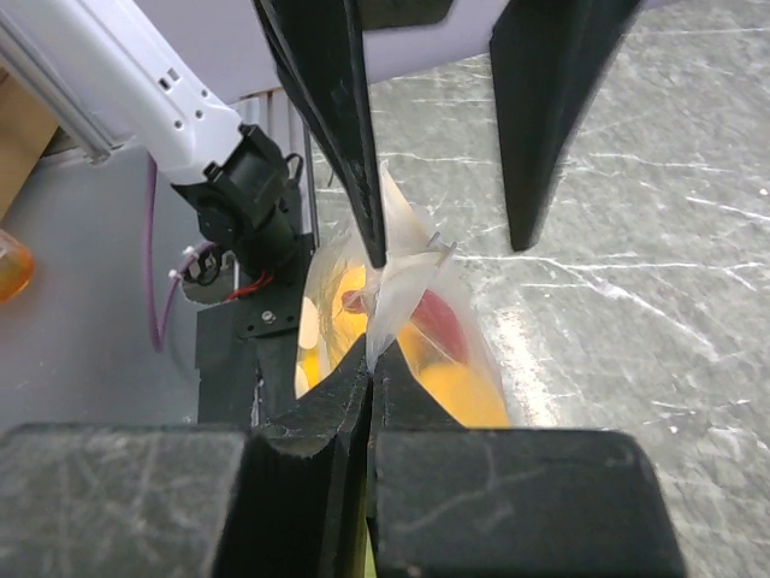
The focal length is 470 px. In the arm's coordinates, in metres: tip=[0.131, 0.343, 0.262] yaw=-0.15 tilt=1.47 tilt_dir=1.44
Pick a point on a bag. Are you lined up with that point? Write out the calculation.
Bag: at (439, 358)
Where the gripper would land if lowered vertically: (377, 345)
Error right in the image ≈ 0.011 m
Error up in the image ≈ 0.033 m (as if seen from straight overhead; perspective puts the point's pixel below the landing spot)
Image right, in the arm's axes = (cos(yaw), sin(yaw)) = (cos(-0.15), sin(-0.15)) = (0.989, -0.149)
Image up, in the arm's axes = (-sin(yaw), cos(yaw)) = (0.149, 0.989)
Move = error right · image right + error up · image up = 0.011 · (0.989, -0.149) + 0.033 · (0.149, 0.989) = (0.016, 0.031) m
Target = tip + move = (0.131, 0.343) + (0.016, 0.031) = (0.147, 0.374) m
Length of the move = √(0.016² + 0.031²) = 0.035 m
Lined up (within 0.02 m)? 0.035 ≥ 0.02, so no
